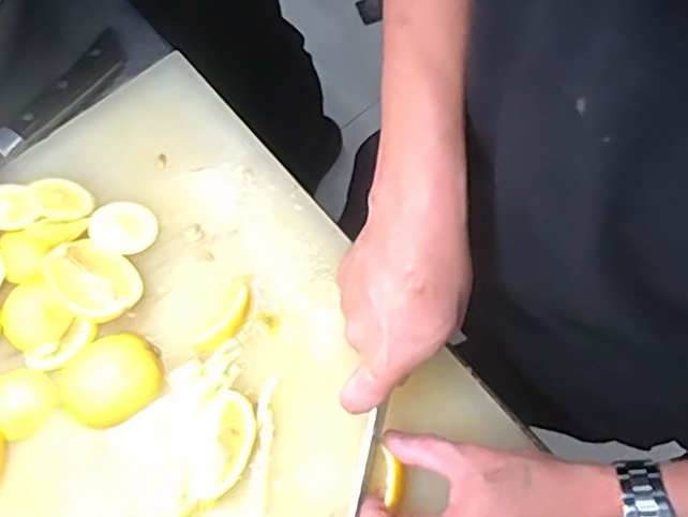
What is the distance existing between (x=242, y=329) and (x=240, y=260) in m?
0.05

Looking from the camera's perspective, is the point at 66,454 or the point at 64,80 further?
the point at 64,80

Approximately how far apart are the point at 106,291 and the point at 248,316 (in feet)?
0.30

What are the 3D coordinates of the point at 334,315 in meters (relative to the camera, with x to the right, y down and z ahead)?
(-0.006, 0.039, 0.449)

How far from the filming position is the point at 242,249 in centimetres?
46.6

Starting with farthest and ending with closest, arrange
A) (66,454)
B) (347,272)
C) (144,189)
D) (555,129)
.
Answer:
(144,189) > (66,454) > (347,272) > (555,129)

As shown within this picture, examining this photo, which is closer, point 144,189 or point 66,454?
point 66,454

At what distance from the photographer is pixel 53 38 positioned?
1.691 feet

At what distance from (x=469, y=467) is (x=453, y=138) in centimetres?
17.9

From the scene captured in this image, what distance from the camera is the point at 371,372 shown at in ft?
1.26

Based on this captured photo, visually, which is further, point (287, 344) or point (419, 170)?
point (287, 344)

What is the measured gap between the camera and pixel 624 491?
0.34 metres

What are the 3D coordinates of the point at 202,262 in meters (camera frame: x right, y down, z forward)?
(-0.099, 0.003, 0.464)

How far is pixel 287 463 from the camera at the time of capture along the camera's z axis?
1.384 feet

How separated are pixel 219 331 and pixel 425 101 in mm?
205

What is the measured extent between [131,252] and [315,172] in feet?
3.25

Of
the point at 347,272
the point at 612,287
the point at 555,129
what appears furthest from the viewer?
the point at 347,272

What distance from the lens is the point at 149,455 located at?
42.1 centimetres

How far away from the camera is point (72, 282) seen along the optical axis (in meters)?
0.42

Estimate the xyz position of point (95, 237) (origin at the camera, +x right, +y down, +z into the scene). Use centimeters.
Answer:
(-16.8, -1.4, 45.1)

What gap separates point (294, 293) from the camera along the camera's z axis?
45.3 centimetres

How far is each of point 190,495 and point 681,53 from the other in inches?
13.73

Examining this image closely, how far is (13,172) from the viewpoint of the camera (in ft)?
1.57
